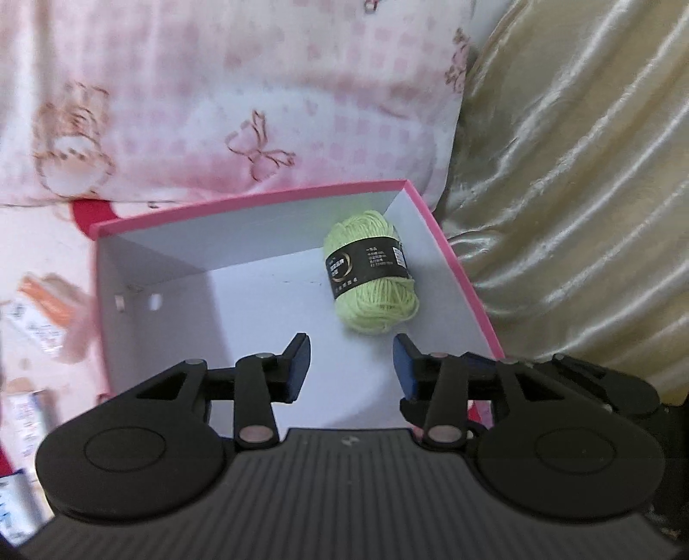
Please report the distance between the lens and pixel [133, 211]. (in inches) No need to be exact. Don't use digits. Twelve inches.
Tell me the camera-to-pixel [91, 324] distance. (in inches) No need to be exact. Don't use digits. Nine inches.
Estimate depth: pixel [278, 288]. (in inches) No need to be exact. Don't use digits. Thirteen inches.
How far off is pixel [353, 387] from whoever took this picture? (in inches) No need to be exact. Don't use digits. Twelve inches.
